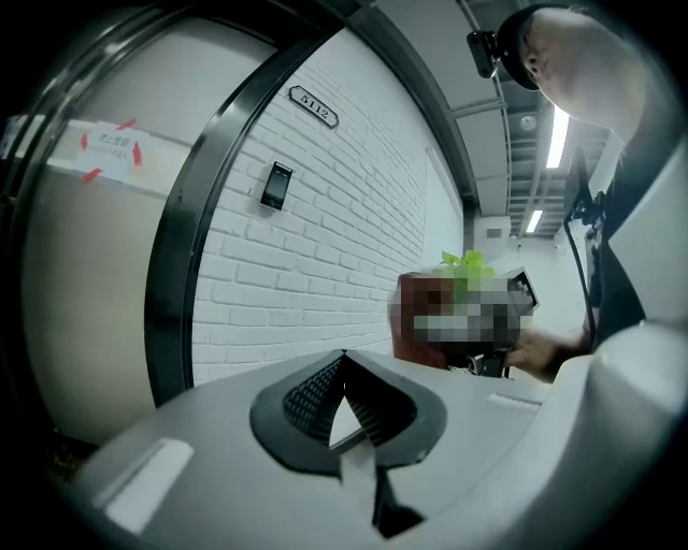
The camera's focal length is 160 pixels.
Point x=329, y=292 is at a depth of 66.3 centimeters.
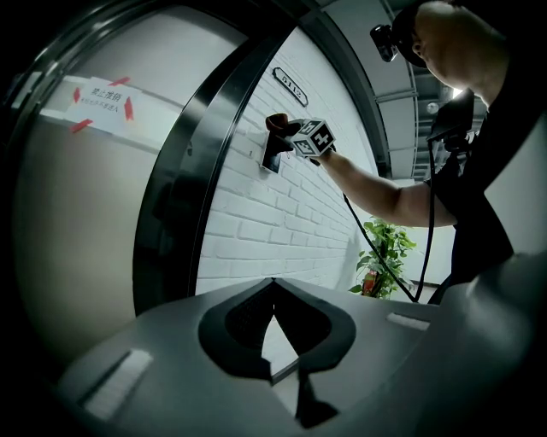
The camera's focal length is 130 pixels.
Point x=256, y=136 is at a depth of 40.2 centimeters.
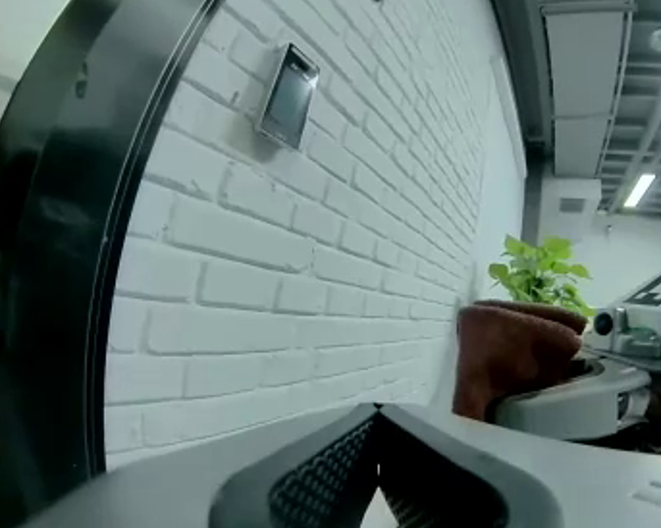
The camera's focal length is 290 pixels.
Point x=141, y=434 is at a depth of 31.1 centimeters.
